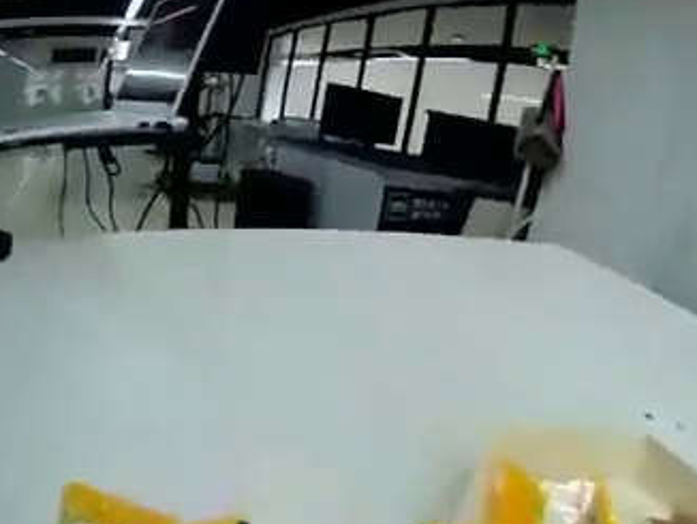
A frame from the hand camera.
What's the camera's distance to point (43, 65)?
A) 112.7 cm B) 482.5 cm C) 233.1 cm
B
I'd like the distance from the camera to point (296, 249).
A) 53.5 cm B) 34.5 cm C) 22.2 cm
A
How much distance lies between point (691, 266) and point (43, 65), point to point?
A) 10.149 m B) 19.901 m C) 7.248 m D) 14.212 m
C
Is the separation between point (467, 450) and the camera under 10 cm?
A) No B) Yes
A
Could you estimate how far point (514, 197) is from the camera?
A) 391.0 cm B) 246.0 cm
B
